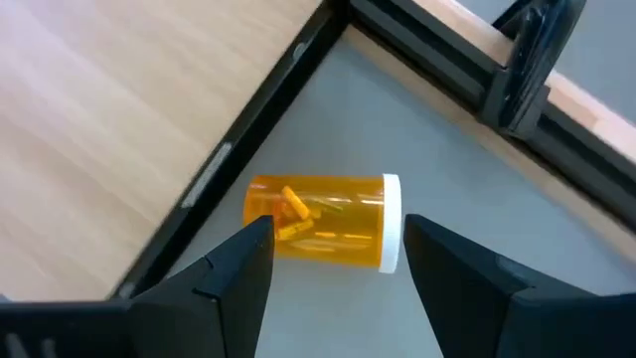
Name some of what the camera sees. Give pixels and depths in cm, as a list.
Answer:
- orange medicine bottle [323,223]: 13.0 cm

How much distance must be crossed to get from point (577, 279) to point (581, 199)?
4.0cm

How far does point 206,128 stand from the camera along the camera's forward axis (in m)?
0.132

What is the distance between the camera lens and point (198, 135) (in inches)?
5.20

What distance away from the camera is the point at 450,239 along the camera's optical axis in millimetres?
84

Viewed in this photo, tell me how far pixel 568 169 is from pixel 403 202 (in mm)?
77

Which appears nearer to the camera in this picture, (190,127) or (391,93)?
(190,127)

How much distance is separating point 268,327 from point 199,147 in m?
0.103

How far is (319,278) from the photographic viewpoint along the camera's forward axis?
0.170 meters

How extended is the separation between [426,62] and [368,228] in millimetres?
85

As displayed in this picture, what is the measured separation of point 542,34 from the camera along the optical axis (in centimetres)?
13.3

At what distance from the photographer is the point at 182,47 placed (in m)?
0.133

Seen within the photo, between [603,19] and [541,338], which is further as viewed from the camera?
[603,19]

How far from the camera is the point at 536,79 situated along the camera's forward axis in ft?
0.437

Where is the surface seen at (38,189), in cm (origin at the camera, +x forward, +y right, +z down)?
(13.9, -12.0, 0.5)

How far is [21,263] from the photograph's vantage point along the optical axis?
14.0 centimetres

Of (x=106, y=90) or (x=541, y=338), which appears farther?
(x=106, y=90)

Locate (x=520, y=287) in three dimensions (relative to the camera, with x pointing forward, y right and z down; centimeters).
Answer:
(6.0, 3.8, 2.1)
